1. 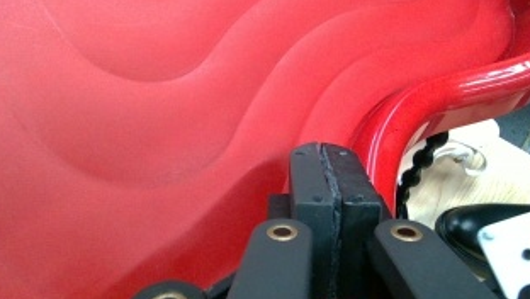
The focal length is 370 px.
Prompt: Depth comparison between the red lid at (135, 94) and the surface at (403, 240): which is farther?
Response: the red lid at (135, 94)

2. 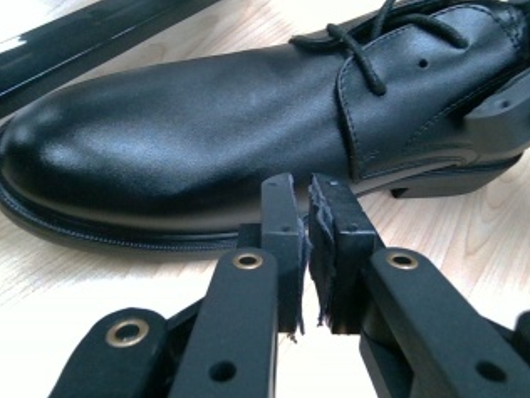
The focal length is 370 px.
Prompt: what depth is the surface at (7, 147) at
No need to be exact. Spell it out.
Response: one hundred thirty-one millimetres

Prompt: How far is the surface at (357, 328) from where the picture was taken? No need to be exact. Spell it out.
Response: eighty-six millimetres

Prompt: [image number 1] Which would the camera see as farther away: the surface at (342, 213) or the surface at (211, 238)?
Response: the surface at (211, 238)

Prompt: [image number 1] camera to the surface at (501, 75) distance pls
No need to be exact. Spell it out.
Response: one hundred forty-one millimetres

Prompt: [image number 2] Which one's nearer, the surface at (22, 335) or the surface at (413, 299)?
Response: the surface at (413, 299)

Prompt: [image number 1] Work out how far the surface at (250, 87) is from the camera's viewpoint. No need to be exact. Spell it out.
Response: one hundred eighteen millimetres

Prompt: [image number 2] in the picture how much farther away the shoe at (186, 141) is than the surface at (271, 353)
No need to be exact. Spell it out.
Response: eighty millimetres

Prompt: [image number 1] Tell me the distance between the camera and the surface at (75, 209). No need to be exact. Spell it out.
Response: ninety-two millimetres

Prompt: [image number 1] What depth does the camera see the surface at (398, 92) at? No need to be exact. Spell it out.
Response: one hundred thirty-seven millimetres

